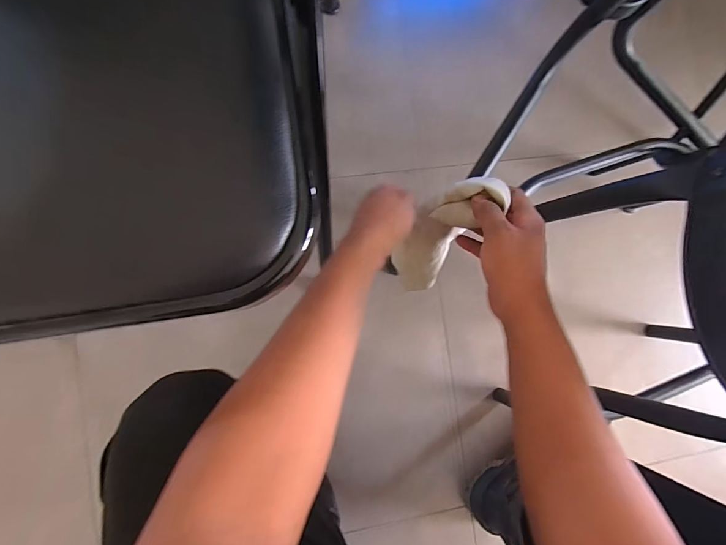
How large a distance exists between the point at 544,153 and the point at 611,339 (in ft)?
1.28

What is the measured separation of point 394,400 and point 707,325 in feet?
1.61

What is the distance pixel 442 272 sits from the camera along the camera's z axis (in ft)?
2.24

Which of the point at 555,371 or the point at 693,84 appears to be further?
the point at 693,84

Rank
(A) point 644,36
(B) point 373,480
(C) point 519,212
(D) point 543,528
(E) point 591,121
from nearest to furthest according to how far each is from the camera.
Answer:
(D) point 543,528, (C) point 519,212, (B) point 373,480, (E) point 591,121, (A) point 644,36

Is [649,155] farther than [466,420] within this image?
No

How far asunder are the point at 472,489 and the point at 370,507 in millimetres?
179

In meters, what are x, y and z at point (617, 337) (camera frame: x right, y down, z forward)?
(0.488, 0.123, 0.741)

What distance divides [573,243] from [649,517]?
0.56 meters

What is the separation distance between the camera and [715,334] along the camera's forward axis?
11.20 inches

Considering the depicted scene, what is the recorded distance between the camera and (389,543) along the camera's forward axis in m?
0.67

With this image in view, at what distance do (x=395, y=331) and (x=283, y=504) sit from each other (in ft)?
1.54

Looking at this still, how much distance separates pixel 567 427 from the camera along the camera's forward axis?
0.31 m

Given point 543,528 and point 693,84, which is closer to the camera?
point 543,528

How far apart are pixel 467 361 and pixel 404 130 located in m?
0.43

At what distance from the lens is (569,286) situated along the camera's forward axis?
761mm

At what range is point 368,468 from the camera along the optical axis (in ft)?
2.22

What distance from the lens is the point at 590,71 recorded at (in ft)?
2.37

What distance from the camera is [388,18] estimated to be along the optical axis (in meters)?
0.71

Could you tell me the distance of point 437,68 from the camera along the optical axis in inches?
28.10

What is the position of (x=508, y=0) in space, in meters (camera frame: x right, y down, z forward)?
(0.268, -0.502, 0.710)

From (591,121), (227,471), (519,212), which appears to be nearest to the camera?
(227,471)

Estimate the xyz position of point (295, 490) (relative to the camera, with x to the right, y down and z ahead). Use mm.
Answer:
(-43, 139, 247)
